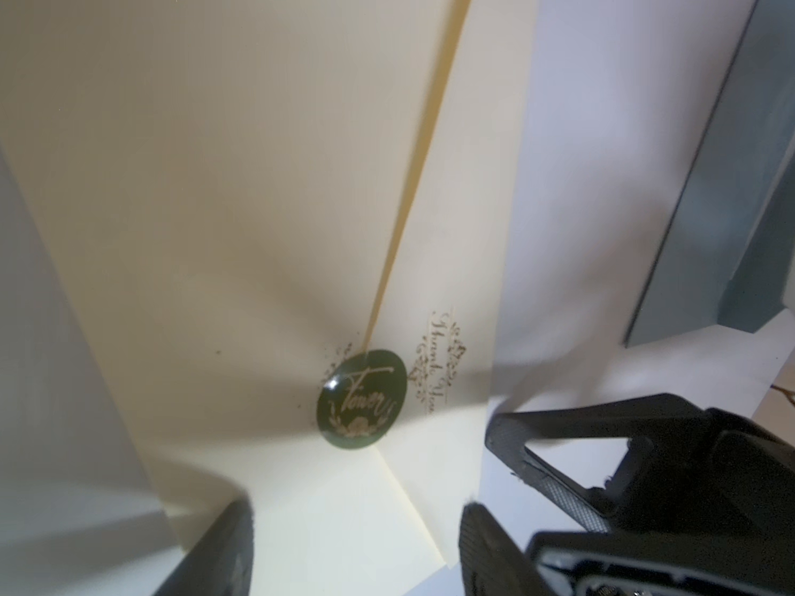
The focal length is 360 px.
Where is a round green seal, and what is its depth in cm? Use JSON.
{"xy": [360, 402], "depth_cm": 10.6}
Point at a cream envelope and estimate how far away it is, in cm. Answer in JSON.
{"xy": [207, 132], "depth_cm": 6.4}
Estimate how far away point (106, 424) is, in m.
0.075
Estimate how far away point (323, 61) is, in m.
0.067
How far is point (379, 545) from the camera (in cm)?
13.9
